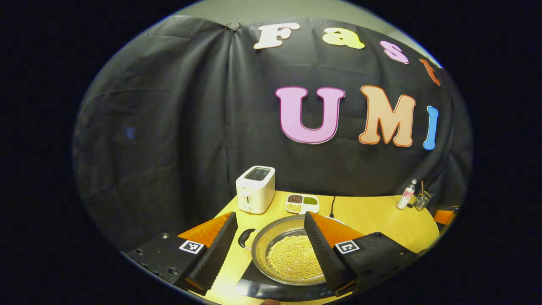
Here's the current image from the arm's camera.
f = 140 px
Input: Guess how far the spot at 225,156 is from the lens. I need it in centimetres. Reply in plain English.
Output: Its depth is about 65.1cm.
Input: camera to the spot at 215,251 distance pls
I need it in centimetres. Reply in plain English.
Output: The spot at 215,251 sits about 6.6cm away.
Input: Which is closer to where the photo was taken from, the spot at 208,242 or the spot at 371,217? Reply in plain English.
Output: The spot at 208,242 is closer.
